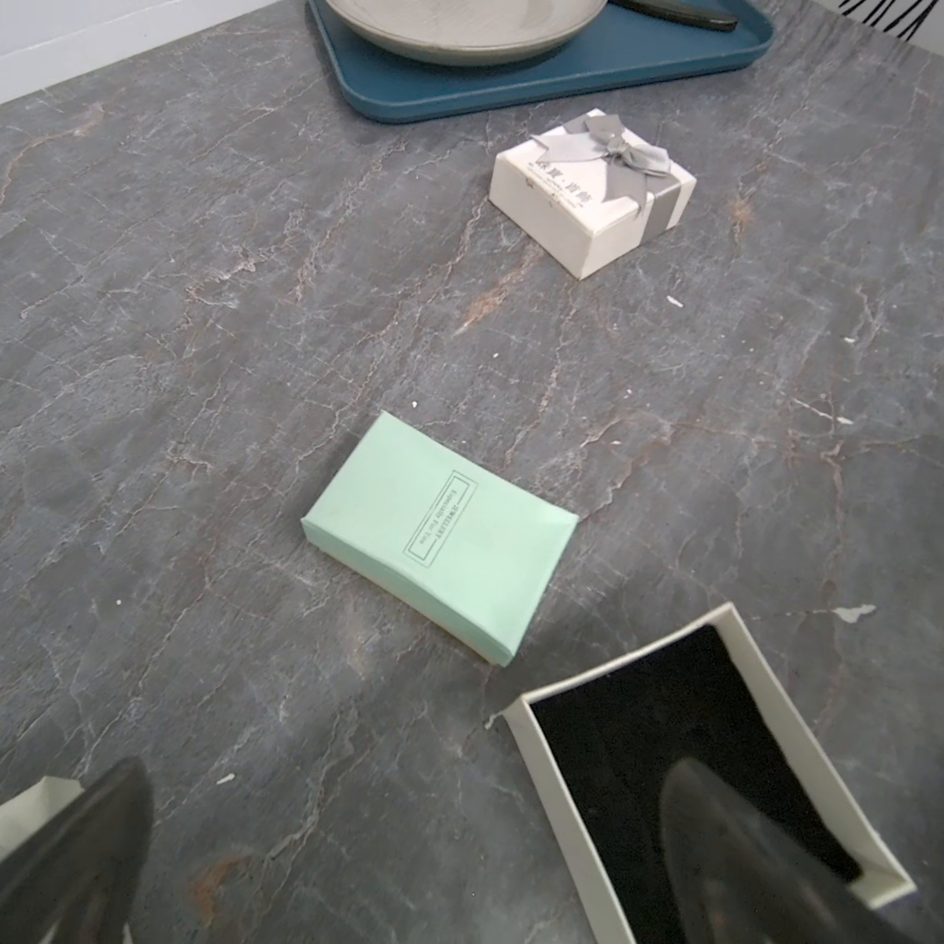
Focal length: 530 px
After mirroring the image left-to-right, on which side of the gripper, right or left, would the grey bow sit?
Left
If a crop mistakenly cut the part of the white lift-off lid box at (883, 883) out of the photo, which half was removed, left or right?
Right
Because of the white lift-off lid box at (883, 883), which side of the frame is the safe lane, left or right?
Left
